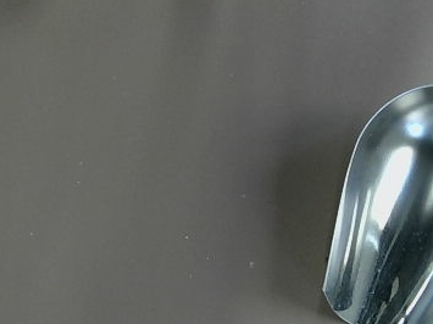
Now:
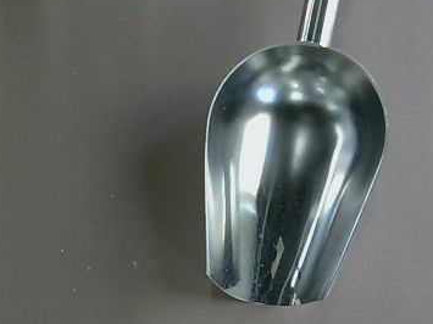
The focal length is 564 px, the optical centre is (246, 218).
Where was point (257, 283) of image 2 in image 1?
[366, 309]
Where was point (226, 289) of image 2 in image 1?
[336, 309]
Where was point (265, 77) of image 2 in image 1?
[417, 113]
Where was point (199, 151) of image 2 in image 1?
[336, 169]
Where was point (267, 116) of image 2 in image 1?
[411, 151]
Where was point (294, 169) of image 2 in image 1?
[427, 208]
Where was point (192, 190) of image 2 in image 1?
[319, 206]
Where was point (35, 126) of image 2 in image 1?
[187, 117]
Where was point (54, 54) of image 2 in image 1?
[217, 54]
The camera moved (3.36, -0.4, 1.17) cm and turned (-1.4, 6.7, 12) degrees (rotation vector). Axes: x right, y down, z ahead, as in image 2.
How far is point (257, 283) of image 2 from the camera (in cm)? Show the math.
Same point in image 1: (366, 309)
Lens distortion: small
Corrected for the turn = (366, 309) rotated by (1.4, -6.7, -12) degrees = (313, 274)
Disparity in x = 313 - 257 = 56 px
Pixels from centre = 313 - 246 = 67 px
Depth = (focal length * move right - pixels from centre * move ahead) / disparity = (564 * 3.36 - 67 * 1.17) / 56 = (1895.04 - 78.39) / 56 = 1816.65 / 56 = 32.4 cm
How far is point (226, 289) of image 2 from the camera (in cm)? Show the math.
Same point in image 1: (336, 309)
Lens distortion: small
Corrected for the turn = (336, 309) rotated by (1.4, -6.7, -12) degrees = (285, 280)
Disparity in x = 285 - 226 = 59 px
Pixels from centre = 285 - 246 = 39 px
Depth = (focal length * move right - pixels from centre * move ahead) / disparity = (564 * 3.36 - 39 * 1.17) / 59 = (1895.04 - 45.63) / 59 = 1849.41 / 59 = 31.3 cm
